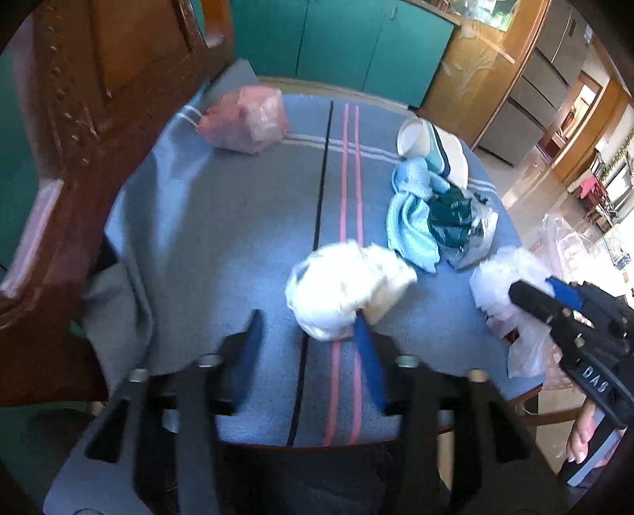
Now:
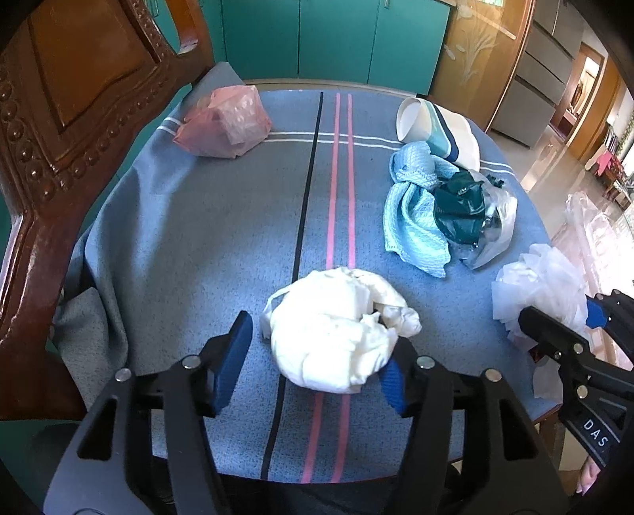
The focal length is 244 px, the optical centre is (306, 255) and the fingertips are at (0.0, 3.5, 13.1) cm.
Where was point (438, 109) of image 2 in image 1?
[436, 130]
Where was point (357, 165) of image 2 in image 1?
[363, 173]
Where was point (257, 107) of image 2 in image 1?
[279, 110]
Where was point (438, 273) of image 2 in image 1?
[430, 269]
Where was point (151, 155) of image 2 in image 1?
[171, 141]
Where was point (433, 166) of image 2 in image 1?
[429, 180]
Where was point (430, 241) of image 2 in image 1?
[424, 242]
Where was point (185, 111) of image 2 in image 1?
[207, 103]
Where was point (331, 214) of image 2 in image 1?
[343, 213]
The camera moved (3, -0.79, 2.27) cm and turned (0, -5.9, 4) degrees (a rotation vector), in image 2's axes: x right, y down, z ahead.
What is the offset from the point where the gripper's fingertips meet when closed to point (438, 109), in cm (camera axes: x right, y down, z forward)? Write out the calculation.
Same point in image 1: (436, 130)
Lens distortion: too large to triangulate
Estimated depth ≈ 20.0 cm
Right of the camera ≈ 14.3 cm
Down from the camera ≈ -15.7 cm
Offset = (right, down, depth) - fingertips = (14.3, -15.7, 20.0) - (0.0, 3.5, 13.1) = (14.3, -19.2, 6.9) cm
If I closed now, would that point be between the fingertips? no
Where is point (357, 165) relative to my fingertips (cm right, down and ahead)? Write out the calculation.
Same point in image 1: (363, 173)
Lens distortion: small
Without the rotation = (363, 173) rotated by (0, 5.9, -4) degrees = (384, 166)
Parallax in x = 384 - 357 = 27 px
Pixels from centre = 384 - 306 = 78 px
Depth = (focal length * move right - pixels from centre * move ahead) / parallax = (244 * 3 - 78 * 2.27) / 27 = (732 - 177.06) / 27 = 554.94 / 27 = 20.6 cm
Right of the camera ≈ 4.6 cm
Down from the camera ≈ -8.1 cm
Offset = (right, down, depth) - fingertips = (4.6, -8.1, 20.6) - (0.0, 3.5, 13.1) = (4.6, -11.6, 7.5) cm
If I closed now, would that point be between the fingertips? no
